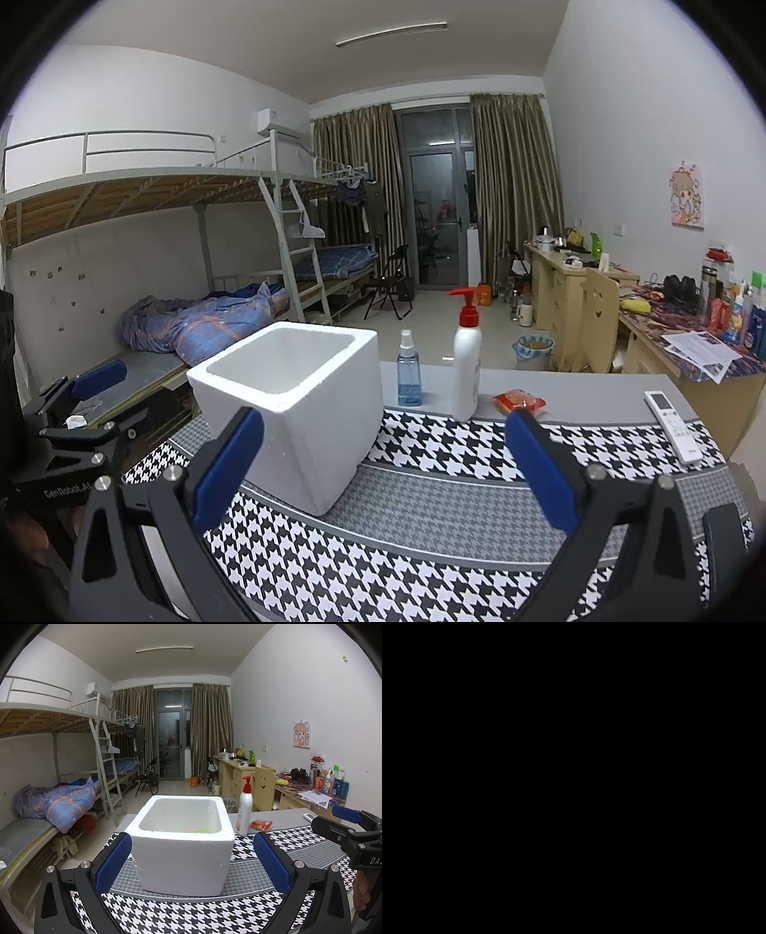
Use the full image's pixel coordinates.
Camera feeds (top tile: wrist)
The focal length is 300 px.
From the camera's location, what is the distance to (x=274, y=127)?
2.77 metres

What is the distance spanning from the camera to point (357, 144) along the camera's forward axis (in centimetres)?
356.8

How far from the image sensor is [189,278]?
2194mm

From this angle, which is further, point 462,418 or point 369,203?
point 369,203

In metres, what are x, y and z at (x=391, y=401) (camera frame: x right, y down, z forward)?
(0.014, 0.130, 0.498)

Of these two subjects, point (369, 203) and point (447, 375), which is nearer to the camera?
point (447, 375)

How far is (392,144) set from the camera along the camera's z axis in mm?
3445

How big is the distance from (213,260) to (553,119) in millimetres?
4298

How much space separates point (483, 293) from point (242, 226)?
9.300ft

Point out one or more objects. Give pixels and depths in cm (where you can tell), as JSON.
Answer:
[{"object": "white remote", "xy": [672, 425]}, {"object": "white pump bottle", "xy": [466, 357], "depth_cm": 38.8}, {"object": "blue spray bottle", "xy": [408, 370], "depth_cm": 46.3}]

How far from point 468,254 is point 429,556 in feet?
12.81

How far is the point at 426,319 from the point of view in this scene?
10.113 ft

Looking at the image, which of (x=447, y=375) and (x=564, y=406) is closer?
(x=564, y=406)

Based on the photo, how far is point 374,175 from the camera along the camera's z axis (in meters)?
3.67

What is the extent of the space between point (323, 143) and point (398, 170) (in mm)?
1285

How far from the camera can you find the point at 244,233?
2829mm

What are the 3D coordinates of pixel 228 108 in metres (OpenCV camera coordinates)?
(-1.685, -2.373, 2.202)

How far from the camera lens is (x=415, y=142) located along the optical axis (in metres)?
3.51
